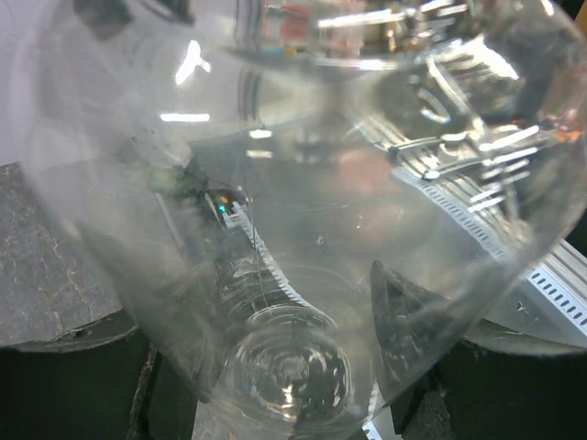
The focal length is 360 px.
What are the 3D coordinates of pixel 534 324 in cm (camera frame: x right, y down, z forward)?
(34.3, 15.0, 51.7)

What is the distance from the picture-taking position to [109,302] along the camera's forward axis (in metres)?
0.507

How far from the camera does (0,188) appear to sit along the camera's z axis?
63.3cm

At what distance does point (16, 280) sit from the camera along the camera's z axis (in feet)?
1.704

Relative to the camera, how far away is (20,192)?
62.9 cm

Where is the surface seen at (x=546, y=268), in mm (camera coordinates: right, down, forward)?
(393, 74, 564)

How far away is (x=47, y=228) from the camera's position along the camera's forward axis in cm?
58.2

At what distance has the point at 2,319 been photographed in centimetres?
48.2

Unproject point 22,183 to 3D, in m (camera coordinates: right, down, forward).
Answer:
(-0.499, -0.069, 0.642)

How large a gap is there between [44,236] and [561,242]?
850 millimetres

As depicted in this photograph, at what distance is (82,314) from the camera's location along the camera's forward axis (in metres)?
0.492

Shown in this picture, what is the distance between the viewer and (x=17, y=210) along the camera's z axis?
1.977ft

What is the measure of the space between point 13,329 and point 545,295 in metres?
0.756

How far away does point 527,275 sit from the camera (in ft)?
1.826
